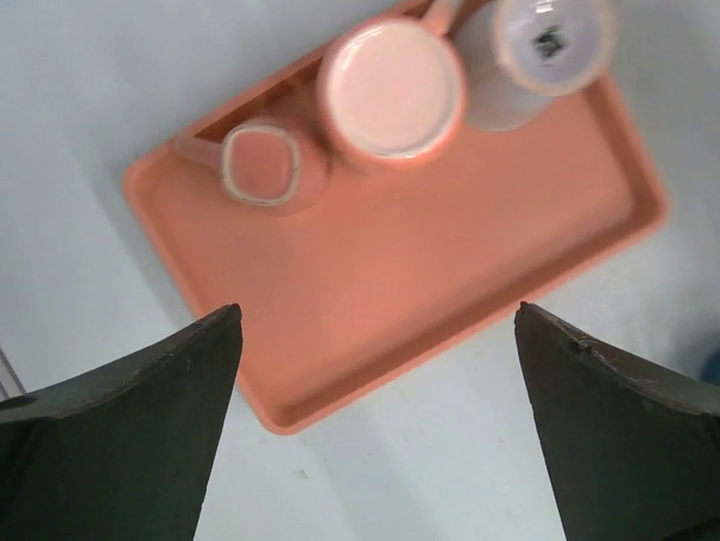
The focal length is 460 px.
Answer right or left: which side of the salmon-orange plastic tray seen at <354, 288> is the gripper on in the image?
right
Moving the small glossy orange ceramic mug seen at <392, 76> toward the salmon-orange plastic tray seen at <354, 288>: up or down, as seen in the picture?
down
